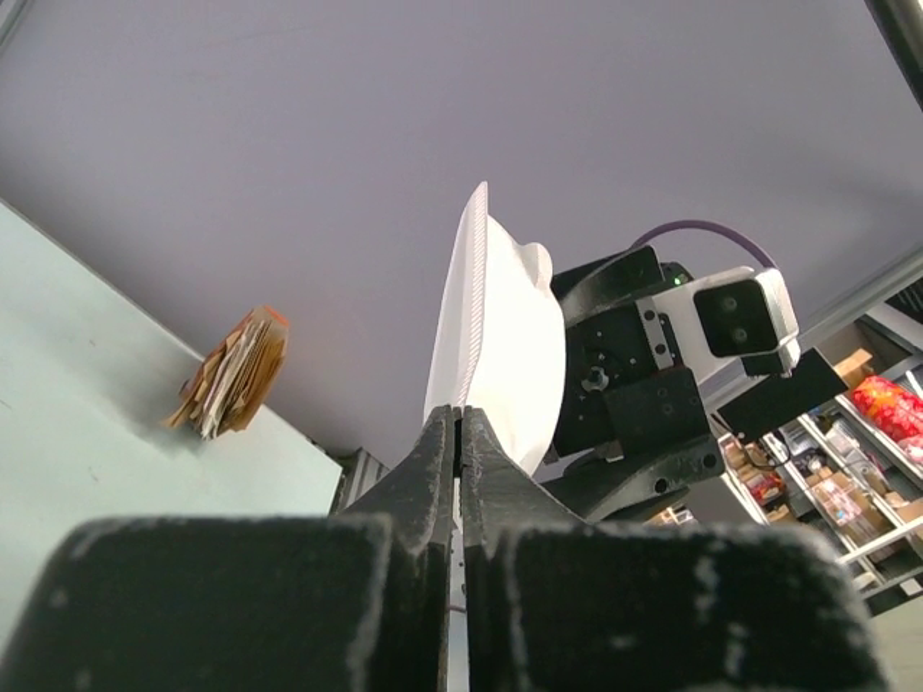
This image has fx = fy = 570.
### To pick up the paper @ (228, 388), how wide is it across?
0.089 m

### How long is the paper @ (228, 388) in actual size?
0.178 m

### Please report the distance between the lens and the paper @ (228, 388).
0.681 m

